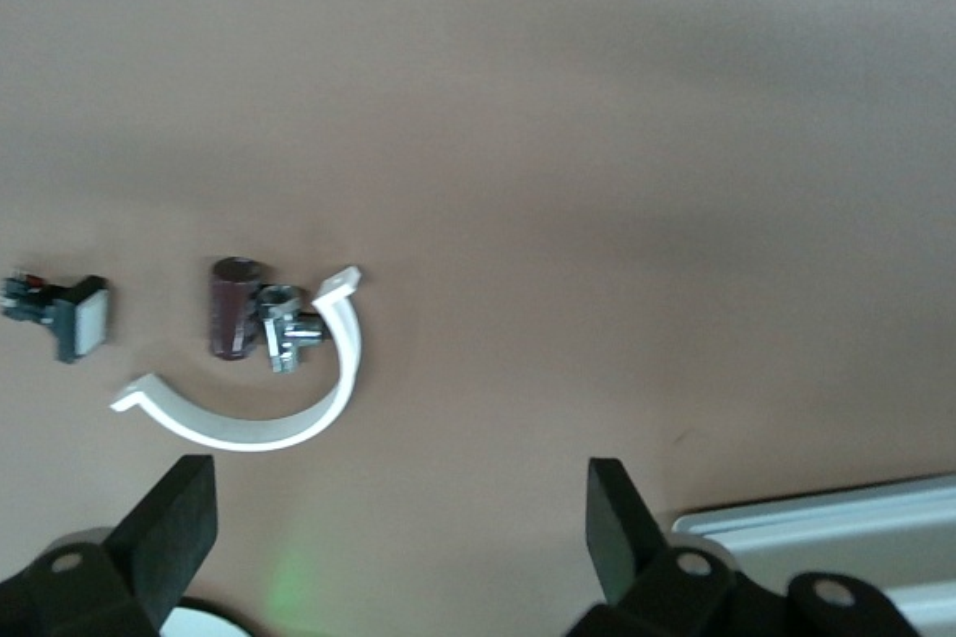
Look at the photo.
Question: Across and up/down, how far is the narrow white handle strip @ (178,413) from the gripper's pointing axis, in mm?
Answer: Left 175mm, then down 74mm

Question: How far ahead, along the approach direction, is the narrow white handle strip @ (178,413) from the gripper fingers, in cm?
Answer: Approx. 27.1cm

